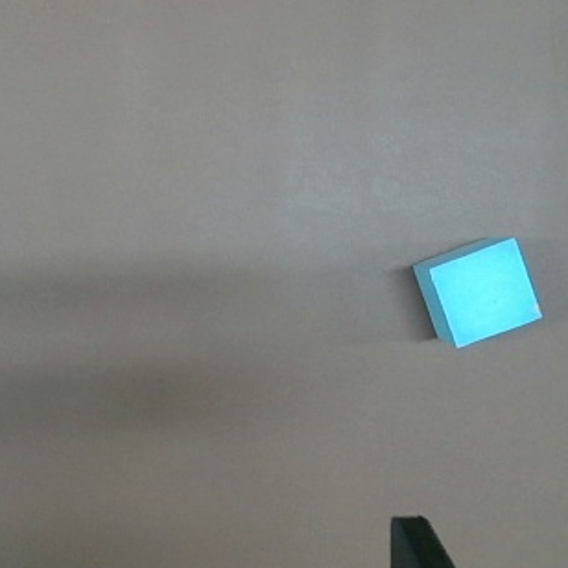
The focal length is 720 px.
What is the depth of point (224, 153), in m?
0.544
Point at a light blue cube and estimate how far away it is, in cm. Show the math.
Position in the image: (476, 286)
Endpoints: (462, 247), (493, 334)
Apparent size = √((493 − 462)² + (334 − 247)²) = 92 px
True size ≈ 6.3 cm
Distance from the camera = focal length × true size ÷ apparent size = 720 × 6.3 ÷ 92 = 49.3 cm
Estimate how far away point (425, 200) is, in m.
0.537
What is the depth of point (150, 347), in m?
0.555
